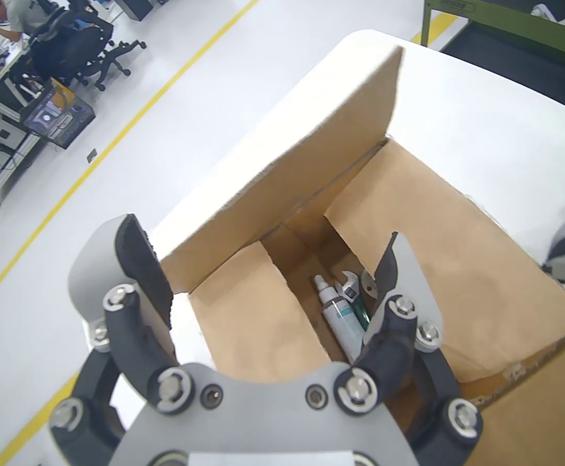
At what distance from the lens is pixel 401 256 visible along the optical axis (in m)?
0.106

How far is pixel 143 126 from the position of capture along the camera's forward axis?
1786 mm

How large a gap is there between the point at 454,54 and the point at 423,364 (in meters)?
1.380

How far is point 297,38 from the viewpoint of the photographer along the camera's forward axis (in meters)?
1.503

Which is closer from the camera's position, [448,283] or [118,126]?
[448,283]

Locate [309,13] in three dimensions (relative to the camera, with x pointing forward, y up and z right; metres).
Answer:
(1.536, 1.464, 0.188)

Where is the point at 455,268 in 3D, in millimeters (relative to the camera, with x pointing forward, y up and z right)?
(221, -31, 152)

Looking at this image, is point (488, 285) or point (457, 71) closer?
point (488, 285)

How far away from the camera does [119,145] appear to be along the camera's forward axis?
1.820 meters

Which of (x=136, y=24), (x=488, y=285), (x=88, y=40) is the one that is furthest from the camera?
(x=136, y=24)

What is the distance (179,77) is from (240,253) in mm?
2113

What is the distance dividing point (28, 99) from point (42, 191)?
33.77 inches

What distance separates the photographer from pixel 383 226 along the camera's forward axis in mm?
263

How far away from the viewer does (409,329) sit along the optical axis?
81 millimetres

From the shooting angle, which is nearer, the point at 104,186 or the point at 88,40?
the point at 104,186

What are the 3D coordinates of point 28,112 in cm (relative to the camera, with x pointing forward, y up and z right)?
(183.5, 103.9, -220.1)

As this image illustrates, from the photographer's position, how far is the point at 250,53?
161.1cm

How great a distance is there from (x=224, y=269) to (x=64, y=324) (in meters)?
1.826

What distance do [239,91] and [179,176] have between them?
0.672 metres

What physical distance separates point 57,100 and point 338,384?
2.983 metres

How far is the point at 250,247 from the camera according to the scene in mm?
294

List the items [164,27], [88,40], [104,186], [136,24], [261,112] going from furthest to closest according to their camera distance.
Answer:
[136,24] → [164,27] → [88,40] → [104,186] → [261,112]

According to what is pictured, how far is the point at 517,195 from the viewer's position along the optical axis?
1.173 feet
